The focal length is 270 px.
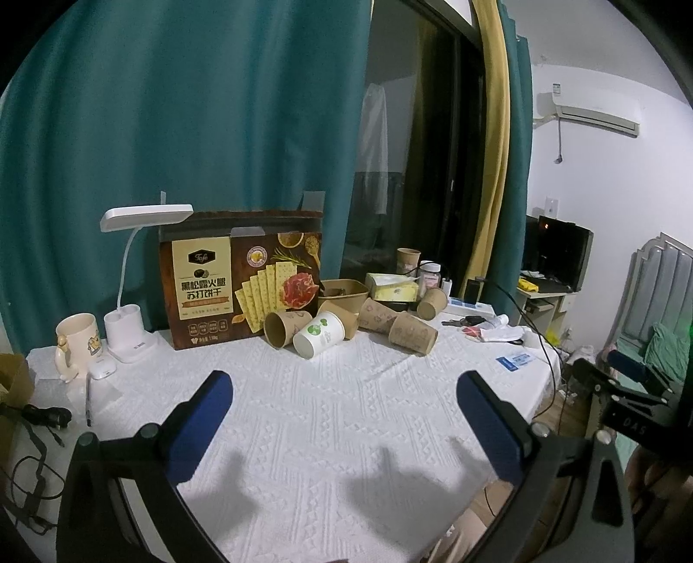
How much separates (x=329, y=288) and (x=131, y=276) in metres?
0.519

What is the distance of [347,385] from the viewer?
0.427 m

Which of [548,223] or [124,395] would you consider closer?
[124,395]

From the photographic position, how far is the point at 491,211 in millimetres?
1030

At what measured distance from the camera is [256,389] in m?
0.391

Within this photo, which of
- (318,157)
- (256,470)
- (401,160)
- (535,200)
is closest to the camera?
(256,470)

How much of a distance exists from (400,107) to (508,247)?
3.306ft

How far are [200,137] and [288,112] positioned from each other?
213 mm

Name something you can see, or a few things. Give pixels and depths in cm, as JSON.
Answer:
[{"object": "cracker box", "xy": [242, 278], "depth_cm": 48.2}]

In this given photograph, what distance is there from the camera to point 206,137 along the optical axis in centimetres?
42.9

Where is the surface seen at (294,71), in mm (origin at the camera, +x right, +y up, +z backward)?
(-115, 530, -460)

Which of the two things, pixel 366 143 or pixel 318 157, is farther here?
pixel 366 143

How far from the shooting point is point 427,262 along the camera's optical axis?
0.805 metres

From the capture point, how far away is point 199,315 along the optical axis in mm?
455

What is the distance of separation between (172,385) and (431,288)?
26.64 inches

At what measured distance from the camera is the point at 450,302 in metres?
0.736

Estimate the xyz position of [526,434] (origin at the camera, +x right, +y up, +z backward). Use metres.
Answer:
(0.058, -0.044, -0.061)

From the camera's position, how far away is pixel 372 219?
1.530m
